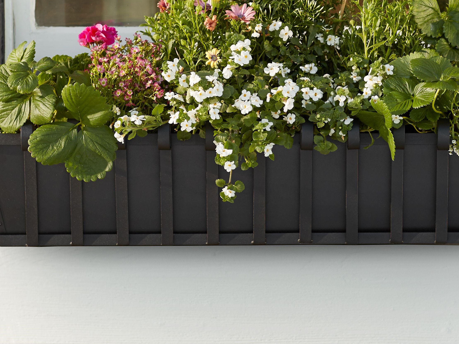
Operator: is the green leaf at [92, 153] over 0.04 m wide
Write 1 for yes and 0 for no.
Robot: 1
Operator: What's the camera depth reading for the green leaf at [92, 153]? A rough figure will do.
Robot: 1.2 m.
